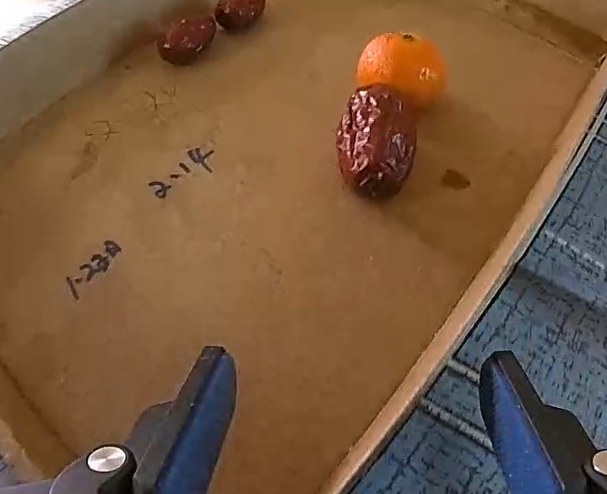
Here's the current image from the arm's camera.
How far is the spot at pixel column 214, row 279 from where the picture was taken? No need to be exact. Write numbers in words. Sixteen centimetres.
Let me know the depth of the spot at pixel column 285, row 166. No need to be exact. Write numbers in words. Nineteen centimetres.
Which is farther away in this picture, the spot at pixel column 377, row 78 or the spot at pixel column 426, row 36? The spot at pixel column 426, row 36.
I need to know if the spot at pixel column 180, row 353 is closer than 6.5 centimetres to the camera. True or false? False.
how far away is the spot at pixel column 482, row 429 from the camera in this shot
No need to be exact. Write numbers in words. Thirteen centimetres.
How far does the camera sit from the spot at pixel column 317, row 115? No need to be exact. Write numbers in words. Twenty centimetres.
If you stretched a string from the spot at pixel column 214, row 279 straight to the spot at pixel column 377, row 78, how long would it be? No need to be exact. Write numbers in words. Ten centimetres.
